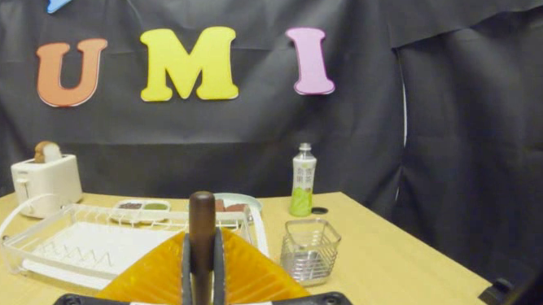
Q: Which is closer to the camera if you compare the orange plate at (156, 276) and the white dish rack at (65, 244)? Reply in plain English.
A: Looks like the orange plate.
Q: Which would the camera see as farther away: the upright dark-handled spoon at (201, 236) or the spot at (400, 148)? Reply in plain English.
A: The spot at (400, 148) is the more distant one.
Q: Which has more distance from the camera: the spot at (123, 221) or the spot at (105, 81)? Reply in plain English.
A: The spot at (105, 81) is further away.
